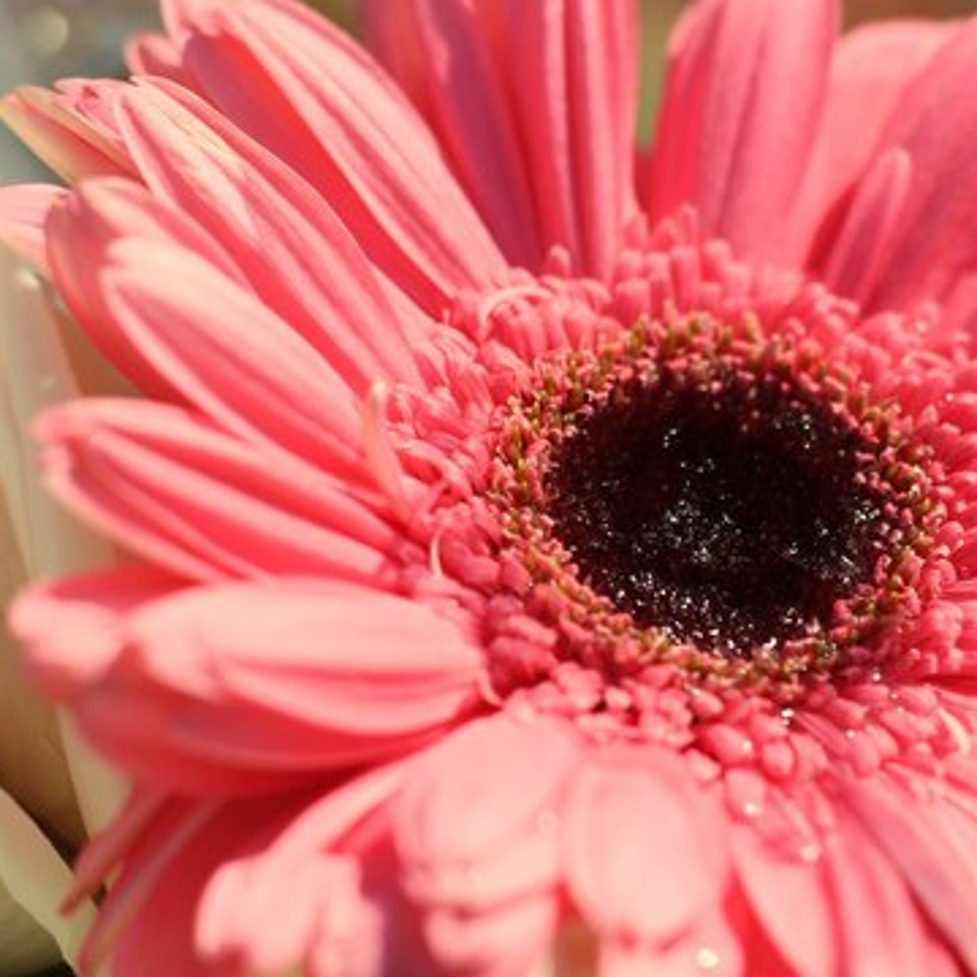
How wide is the pink petal at (272, 685), for grasping purposes, in centimetres? Round it. Answer in a sentence.
The physical width of the pink petal at (272, 685) comes out to 1 cm.
Say which is more distant from the camera: the pink petal at (272, 685) or the flower disc florets at (715, 497). Answer in a sentence.
Between the pink petal at (272, 685) and the flower disc florets at (715, 497), the object deeper in the scene is the flower disc florets.
